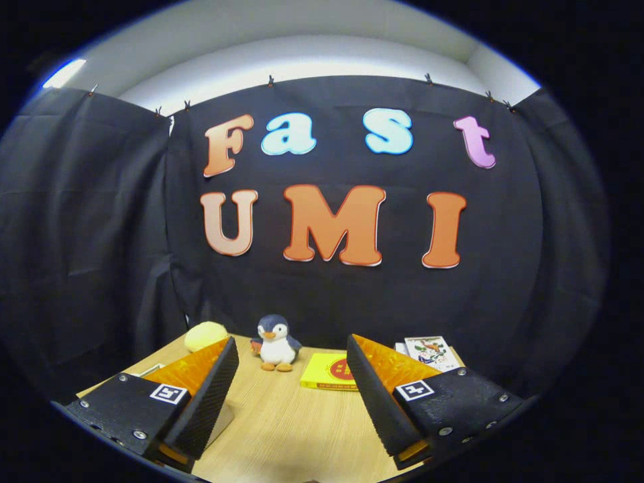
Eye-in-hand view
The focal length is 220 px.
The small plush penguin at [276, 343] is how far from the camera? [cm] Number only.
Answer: 60.7
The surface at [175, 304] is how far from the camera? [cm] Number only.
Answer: 93.9
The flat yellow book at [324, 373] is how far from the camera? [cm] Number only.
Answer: 53.5
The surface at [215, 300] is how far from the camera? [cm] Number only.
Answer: 97.7
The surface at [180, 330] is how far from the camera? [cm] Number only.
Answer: 93.1
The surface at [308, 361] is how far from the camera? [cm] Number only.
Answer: 64.4
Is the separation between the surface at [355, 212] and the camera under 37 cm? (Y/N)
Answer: N
